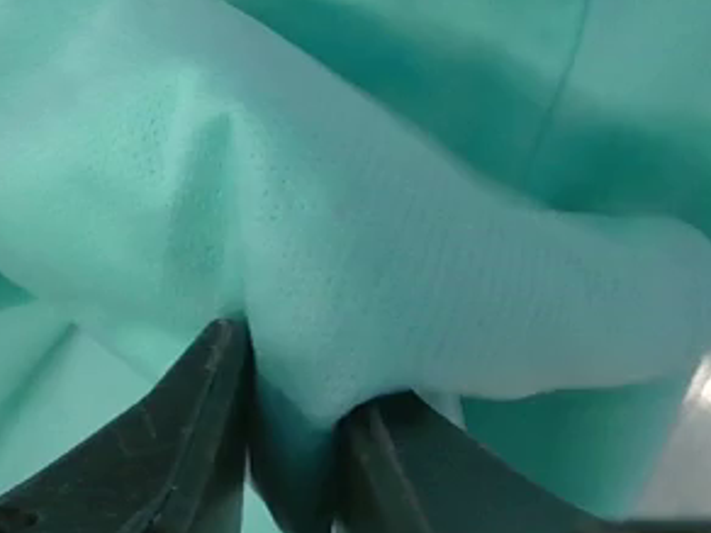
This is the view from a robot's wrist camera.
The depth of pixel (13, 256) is 0.152 meters.
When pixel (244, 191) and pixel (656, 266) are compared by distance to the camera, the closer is pixel (244, 191).
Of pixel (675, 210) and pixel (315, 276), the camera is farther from pixel (675, 210).
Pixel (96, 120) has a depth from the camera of 0.137 meters.
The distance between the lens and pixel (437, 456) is 0.091 meters.
